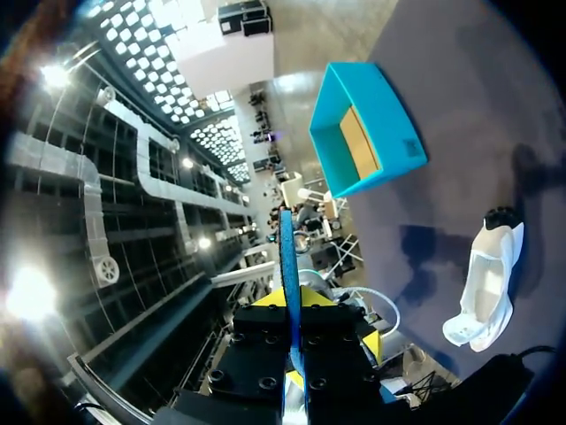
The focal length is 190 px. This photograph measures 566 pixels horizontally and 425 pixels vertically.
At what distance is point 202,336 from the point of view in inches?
185.21

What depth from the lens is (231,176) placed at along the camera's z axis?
773.2cm

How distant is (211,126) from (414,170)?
322.29 inches

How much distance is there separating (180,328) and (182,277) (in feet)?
5.772

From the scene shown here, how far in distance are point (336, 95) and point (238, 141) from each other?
7876 millimetres

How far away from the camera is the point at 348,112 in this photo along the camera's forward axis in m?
0.574

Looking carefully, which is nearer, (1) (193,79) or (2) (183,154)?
(1) (193,79)

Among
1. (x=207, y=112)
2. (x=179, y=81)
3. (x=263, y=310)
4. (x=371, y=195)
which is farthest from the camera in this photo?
(x=207, y=112)

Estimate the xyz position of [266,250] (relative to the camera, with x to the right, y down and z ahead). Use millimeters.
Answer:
(-1190, 1336, 7560)

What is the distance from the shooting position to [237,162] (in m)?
7.664

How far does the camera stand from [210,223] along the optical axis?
23.501 feet

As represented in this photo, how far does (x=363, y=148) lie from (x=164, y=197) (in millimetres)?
6122

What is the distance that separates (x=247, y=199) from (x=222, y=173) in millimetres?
1657

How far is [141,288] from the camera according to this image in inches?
128.30

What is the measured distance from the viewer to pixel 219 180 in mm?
7422

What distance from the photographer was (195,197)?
21.059 ft

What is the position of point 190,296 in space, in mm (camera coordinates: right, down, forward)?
(-3455, 2582, 5049)

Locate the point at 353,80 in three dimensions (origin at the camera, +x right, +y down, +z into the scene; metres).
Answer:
(0.132, -0.314, 0.326)

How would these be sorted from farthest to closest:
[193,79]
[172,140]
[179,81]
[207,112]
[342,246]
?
1. [207,112]
2. [172,140]
3. [179,81]
4. [193,79]
5. [342,246]

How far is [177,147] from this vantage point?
19.113 ft

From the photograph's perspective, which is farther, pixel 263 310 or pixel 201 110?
pixel 201 110

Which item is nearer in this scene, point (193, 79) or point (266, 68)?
point (193, 79)

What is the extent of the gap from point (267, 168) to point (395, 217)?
7373mm
